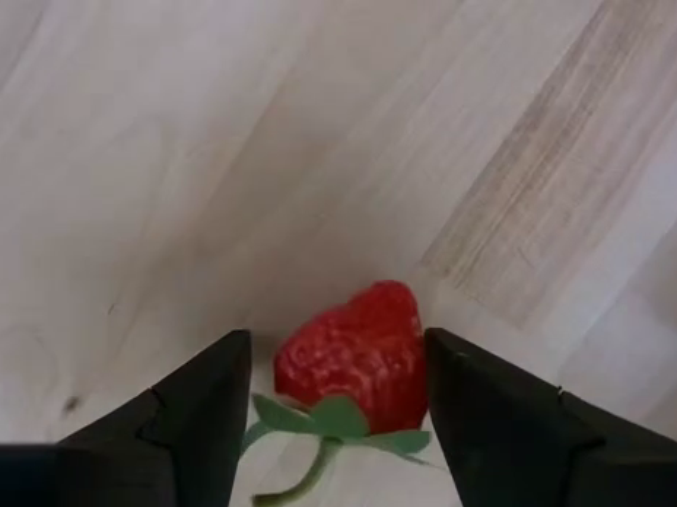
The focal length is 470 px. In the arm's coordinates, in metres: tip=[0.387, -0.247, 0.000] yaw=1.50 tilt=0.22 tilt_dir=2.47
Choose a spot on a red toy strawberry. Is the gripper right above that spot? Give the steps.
Red toy strawberry: at (355, 369)
Spot straight below the gripper: (325, 350)
Offset right in the image ≈ 0.002 m
Offset up in the image ≈ 0.003 m
Image right, in the arm's axes = (cos(yaw), sin(yaw)) = (cos(1.50), sin(1.50)) = (0.071, 0.997)
Image up, in the arm's axes = (-sin(yaw), cos(yaw)) = (-0.997, 0.071)
Move = offset right × image right + offset up × image up = 0.002 × (0.071, 0.997) + 0.003 × (-0.997, 0.071) = (-0.003, 0.002) m
Goal = tip + move = (0.387, -0.247) + (-0.003, 0.002) = (0.384, -0.245) m
Distance to move = √((-0.003)² + 0.002²) = 0.004 m
Lined up (within 0.02 m)? 0.004 < 0.02, so yes
